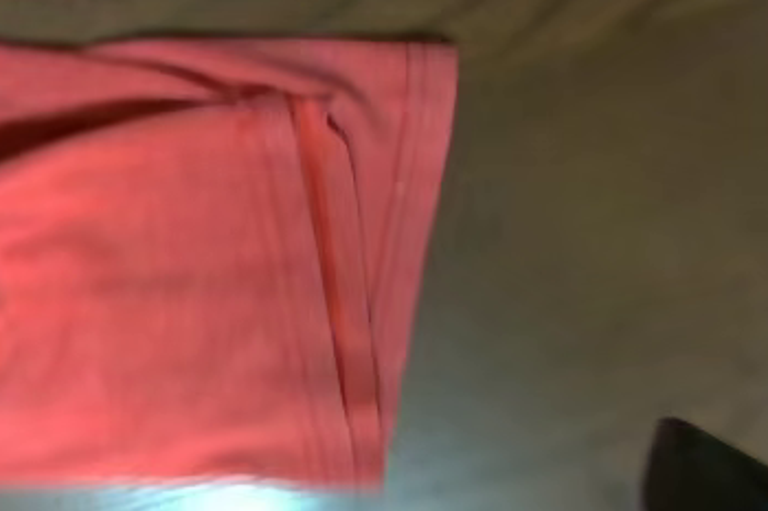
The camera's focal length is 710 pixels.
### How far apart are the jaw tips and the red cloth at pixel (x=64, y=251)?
201 millimeters from the fingertips.

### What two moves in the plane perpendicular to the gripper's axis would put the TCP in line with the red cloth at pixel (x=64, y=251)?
Move the gripper 89 millimeters to the left and 52 millimeters down.

